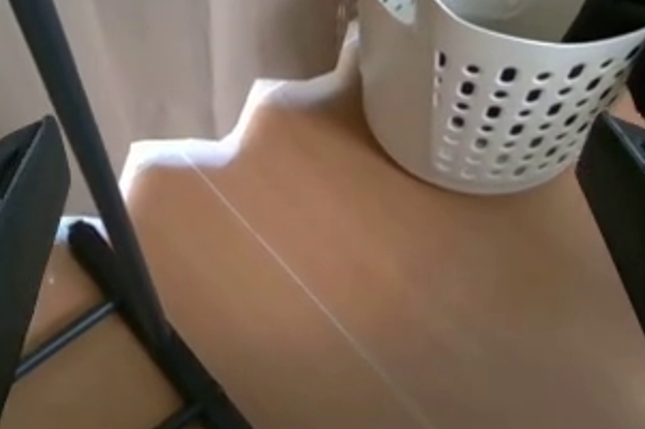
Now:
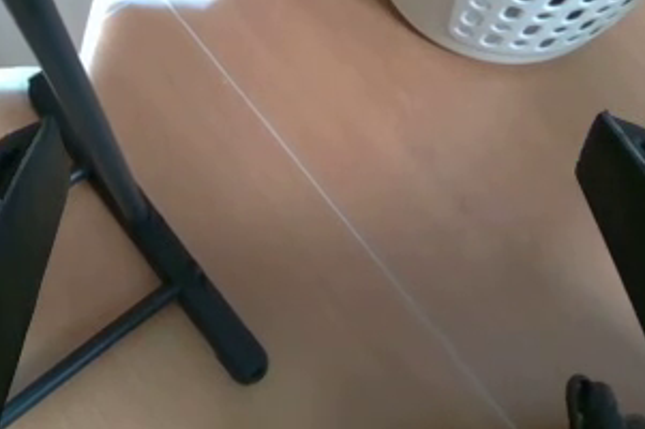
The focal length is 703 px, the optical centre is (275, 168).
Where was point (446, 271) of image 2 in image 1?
[451, 383]
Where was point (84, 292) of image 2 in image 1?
[114, 415]
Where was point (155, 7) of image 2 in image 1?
[179, 166]
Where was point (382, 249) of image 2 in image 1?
[389, 366]
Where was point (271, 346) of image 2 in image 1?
out of view
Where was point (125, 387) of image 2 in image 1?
out of view
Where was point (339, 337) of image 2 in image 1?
out of view
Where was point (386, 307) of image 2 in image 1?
[397, 420]
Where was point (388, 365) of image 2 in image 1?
out of view
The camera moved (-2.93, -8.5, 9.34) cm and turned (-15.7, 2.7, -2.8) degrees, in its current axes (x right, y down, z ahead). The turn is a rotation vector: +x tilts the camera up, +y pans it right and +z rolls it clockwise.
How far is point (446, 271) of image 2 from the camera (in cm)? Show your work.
Same point in image 1: (451, 383)
Lens distortion: small
Corrected for the turn = (451, 383) rotated by (15.7, -2.7, 2.8) degrees = (403, 190)
Parallax in y = 190 - 271 = -81 px
Pixels from centre = 190 - 168 = 22 px
Depth = (focal length · move down - pixels from centre · move ahead) / parallax = (703 · (-8.5) - 22 · 9.34) / (-81) = (-5975.5 - 205.48) / (-81) = -6180.98 / (-81) = 76.3 cm
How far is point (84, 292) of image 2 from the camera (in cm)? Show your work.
Same point in image 1: (114, 415)
Lens distortion: small
Corrected for the turn = (114, 415) rotated by (15.7, -2.7, 2.8) degrees = (81, 206)
Parallax in y = 206 - 292 = -86 px
Pixels from centre = 206 - 168 = 38 px
Depth = (focal length · move down - pixels from centre · move ahead) / parallax = (703 · (-8.5) - 38 · 9.34) / (-86) = (-5975.5 - 354.92) / (-86) = -6330.42 / (-86) = 73.6 cm
